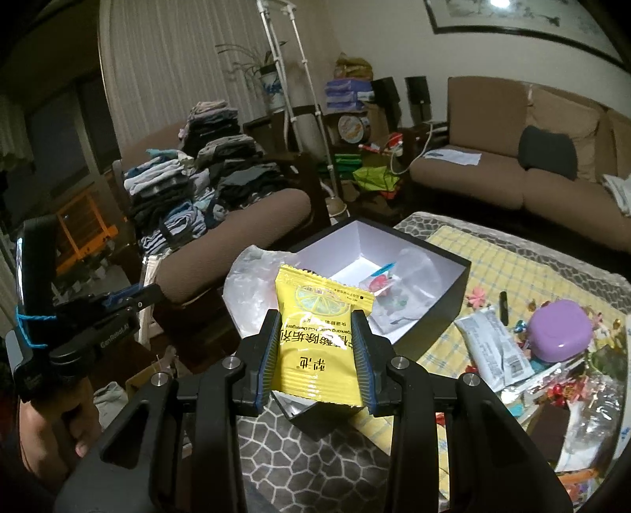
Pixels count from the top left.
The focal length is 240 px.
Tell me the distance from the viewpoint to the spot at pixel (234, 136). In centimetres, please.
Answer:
That's 101.6 cm.
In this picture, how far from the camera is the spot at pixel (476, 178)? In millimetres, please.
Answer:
901 mm.
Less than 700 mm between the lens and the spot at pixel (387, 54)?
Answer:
no
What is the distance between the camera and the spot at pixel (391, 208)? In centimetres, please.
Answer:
Depth: 149.6 cm.
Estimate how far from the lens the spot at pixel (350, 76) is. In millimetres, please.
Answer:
About 1588 mm from the camera.
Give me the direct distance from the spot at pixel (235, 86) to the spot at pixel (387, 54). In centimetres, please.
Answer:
It's about 125.7 cm.
